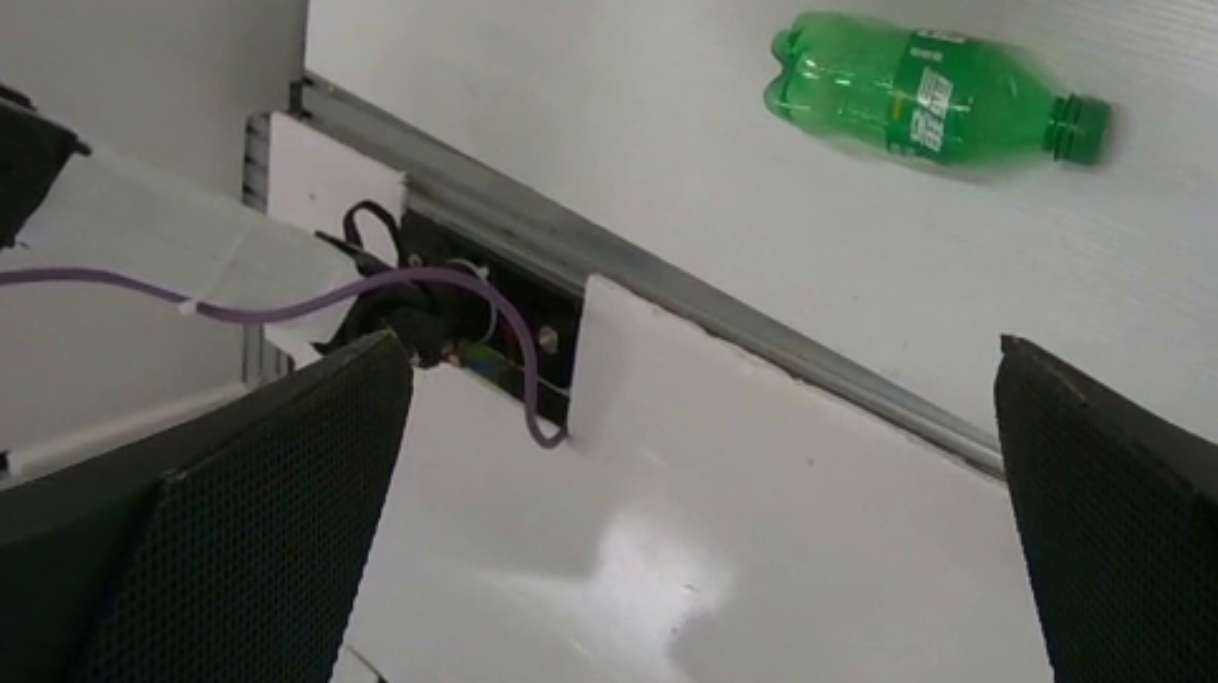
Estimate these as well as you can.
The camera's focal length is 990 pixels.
**Question:** Moving the green cap at (1075, 139) away from the photo's centre by pushing: which side is the pusher on, right or left?
**Answer:** Left.

**Question:** If someone blew on the green bottle at (939, 97) from the side facing the middle of the photo, which way would it drift in the image, left or right?
**Answer:** Right.

**Question:** Does a rightward nudge carry the green cap at (1075, 139) away from the centre or toward the centre of the image?
**Answer:** Away from the centre.

**Question:** Of the two sideways gaps around the green bottle at (939, 97), is the gap to the left border the smaller one?
**Answer:** No.

